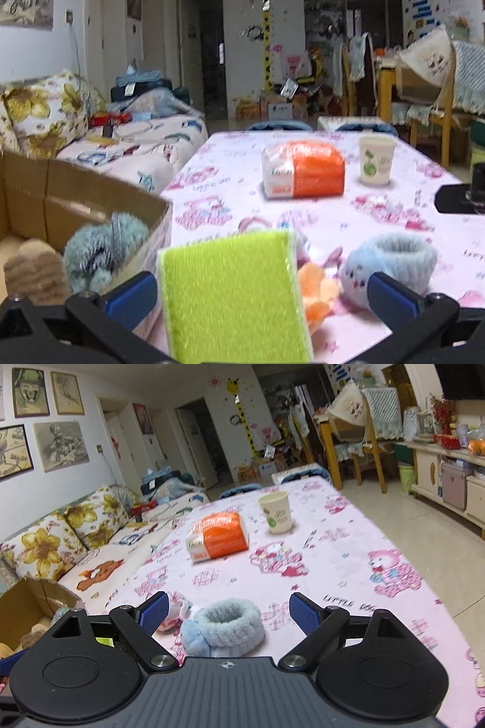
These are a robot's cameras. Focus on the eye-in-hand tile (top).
More than 0.25 meters wide: is that true of the orange tissue pack at 303,172? (yes/no) No
Determine whether the lime-green sponge at 233,299 or the orange tissue pack at 303,172 is closer to the camera. The lime-green sponge
